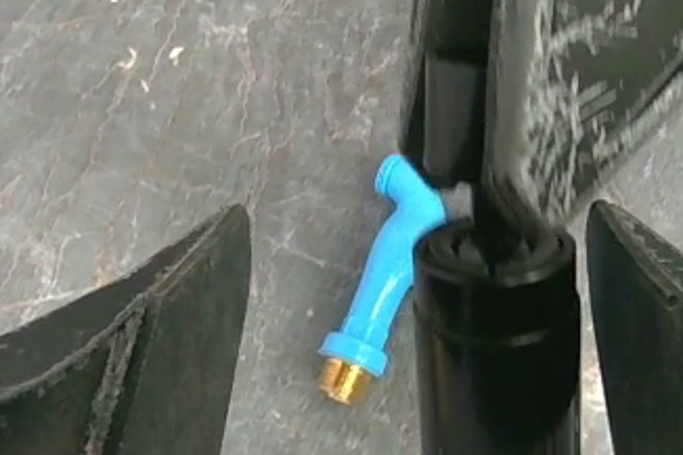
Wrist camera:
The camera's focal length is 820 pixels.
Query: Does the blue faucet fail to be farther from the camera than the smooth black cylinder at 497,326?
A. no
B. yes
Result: A
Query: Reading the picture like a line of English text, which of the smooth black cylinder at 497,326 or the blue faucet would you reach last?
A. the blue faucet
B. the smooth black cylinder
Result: B
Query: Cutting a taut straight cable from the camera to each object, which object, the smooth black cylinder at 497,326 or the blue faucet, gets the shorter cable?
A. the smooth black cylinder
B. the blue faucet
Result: A
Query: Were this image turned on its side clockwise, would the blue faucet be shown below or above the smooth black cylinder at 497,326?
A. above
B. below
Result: A
